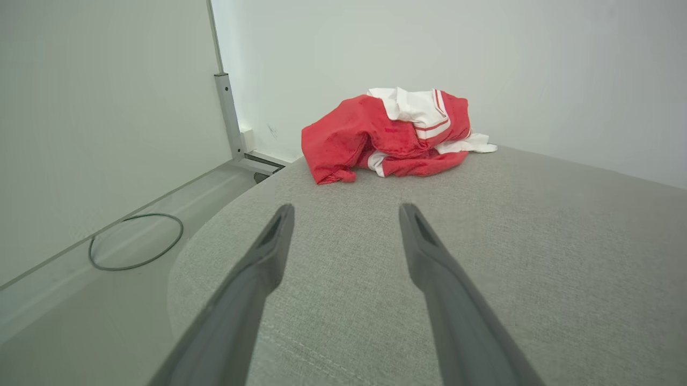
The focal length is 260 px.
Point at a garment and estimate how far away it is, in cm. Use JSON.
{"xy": [382, 133], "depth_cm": 35.1}
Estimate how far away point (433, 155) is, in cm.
38.9
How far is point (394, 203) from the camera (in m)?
0.311
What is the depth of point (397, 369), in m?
0.188
